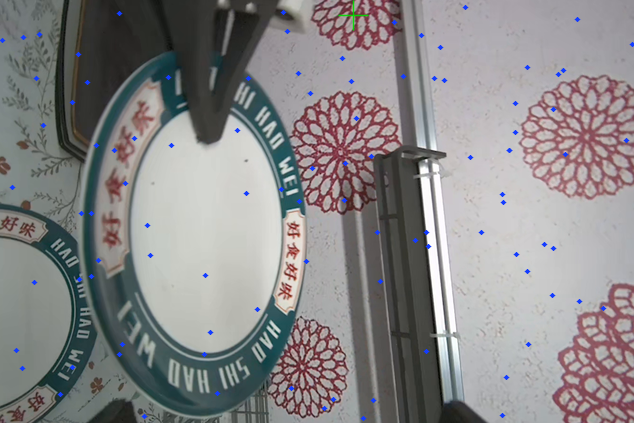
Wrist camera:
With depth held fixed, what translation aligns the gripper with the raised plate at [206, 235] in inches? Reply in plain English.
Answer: Aligning the claw with the raised plate at [206, 235] in the end effector's frame takes 2.0 in to the left and 0.2 in up.
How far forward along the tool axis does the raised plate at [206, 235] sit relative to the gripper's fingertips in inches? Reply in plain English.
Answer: Looking down the gripper's axis, the fingertips are behind the raised plate at [206, 235] by 4.2 in.
